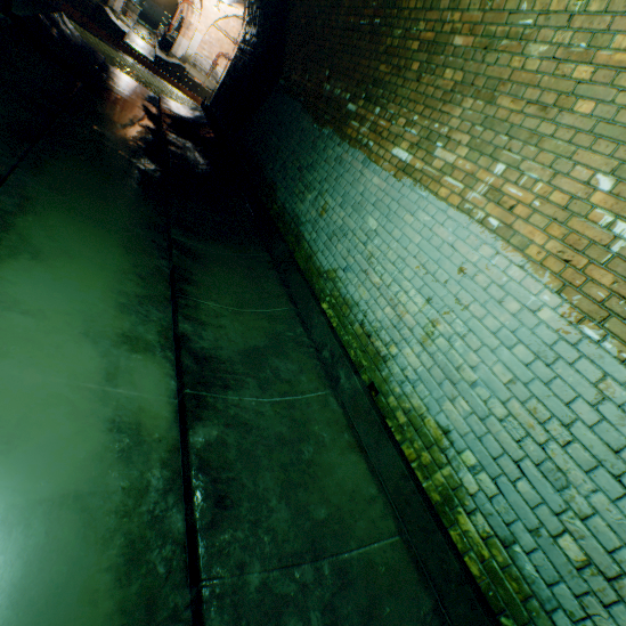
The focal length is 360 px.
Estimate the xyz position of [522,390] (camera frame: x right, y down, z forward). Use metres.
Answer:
(1.35, 0.50, 2.40)

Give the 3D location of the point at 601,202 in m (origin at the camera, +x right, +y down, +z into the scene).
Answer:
(1.82, -0.70, 2.33)

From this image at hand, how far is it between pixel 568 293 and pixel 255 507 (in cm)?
242

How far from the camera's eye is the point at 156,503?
7.05 feet

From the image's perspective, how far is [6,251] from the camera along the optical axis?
283 cm

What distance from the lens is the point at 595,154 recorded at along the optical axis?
241cm

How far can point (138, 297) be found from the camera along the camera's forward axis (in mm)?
3441

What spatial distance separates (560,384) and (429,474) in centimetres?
108

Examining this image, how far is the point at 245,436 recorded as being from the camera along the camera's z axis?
109 inches

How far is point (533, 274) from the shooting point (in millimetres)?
2557

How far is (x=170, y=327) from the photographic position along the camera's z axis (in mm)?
3401

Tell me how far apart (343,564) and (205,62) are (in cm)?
2852

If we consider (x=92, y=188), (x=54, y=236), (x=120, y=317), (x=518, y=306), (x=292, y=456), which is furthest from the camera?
(x=92, y=188)

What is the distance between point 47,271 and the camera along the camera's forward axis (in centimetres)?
295

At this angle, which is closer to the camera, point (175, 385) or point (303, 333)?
point (175, 385)

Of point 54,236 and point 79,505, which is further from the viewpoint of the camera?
point 54,236

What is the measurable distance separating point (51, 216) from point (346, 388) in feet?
11.0

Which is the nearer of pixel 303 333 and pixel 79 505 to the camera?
pixel 79 505

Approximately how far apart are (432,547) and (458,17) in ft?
14.9

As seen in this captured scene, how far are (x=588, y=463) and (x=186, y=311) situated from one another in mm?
3216

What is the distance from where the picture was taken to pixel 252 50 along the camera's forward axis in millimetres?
10007

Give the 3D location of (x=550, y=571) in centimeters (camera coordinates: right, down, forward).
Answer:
(128, 139, 204)

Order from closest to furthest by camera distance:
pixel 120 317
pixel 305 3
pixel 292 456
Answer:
pixel 292 456 → pixel 120 317 → pixel 305 3
